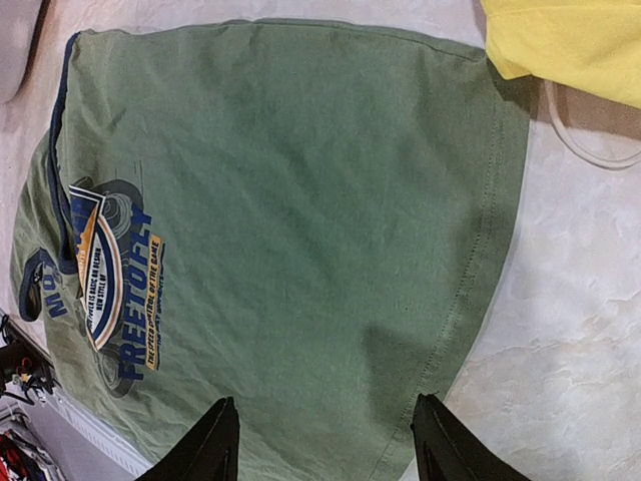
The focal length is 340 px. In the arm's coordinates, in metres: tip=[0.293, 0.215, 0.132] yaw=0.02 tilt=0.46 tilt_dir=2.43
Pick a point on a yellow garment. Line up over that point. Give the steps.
Yellow garment: at (579, 44)
Going straight down, the gripper lands at: (392, 298)
Error right in the picture ≈ 0.095 m
Error up in the picture ≈ 0.129 m
Picture right, in the arm's axes = (cos(yaw), sin(yaw)) = (cos(0.02), sin(0.02)) = (1.000, 0.020)
Picture up, in the arm's axes = (-sin(yaw), cos(yaw)) = (-0.020, 1.000)
Move = error right × picture right + error up × picture up = 0.095 × (1.000, 0.020) + 0.129 × (-0.020, 1.000) = (0.092, 0.131) m
Target = tip + move = (0.293, 0.215) + (0.092, 0.131) = (0.385, 0.346) m
Distance to move = √(0.092² + 0.131²) = 0.160 m
Lined up before moving (within 0.02 m)? 0.160 ≥ 0.02, so no
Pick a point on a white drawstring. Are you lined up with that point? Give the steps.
White drawstring: at (613, 164)
Going straight down, the gripper lands at: (392, 298)
Error right in the picture ≈ 0.141 m
Error up in the picture ≈ 0.084 m
Picture right, in the arm's axes = (cos(yaw), sin(yaw)) = (cos(0.02), sin(0.02)) = (1.000, 0.020)
Picture up, in the arm's axes = (-sin(yaw), cos(yaw)) = (-0.020, 1.000)
Move = error right × picture right + error up × picture up = 0.141 × (1.000, 0.020) + 0.084 × (-0.020, 1.000) = (0.139, 0.087) m
Target = tip + move = (0.293, 0.215) + (0.139, 0.087) = (0.432, 0.302) m
Distance to move = √(0.139² + 0.087²) = 0.164 m
Lined up (within 0.02 m)? 0.164 ≥ 0.02, so no
